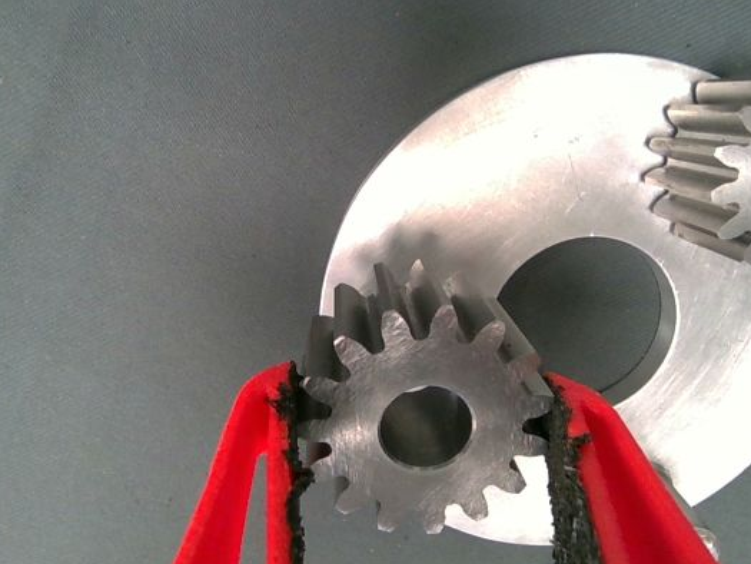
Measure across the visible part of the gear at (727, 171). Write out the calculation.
Physical size: about 3.8 cm
Endpoints: (727, 80), (727, 255)
Size in the image = 255 - 80 = 175 px
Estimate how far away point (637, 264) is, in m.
0.146
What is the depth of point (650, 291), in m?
0.148
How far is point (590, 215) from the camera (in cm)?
13.7
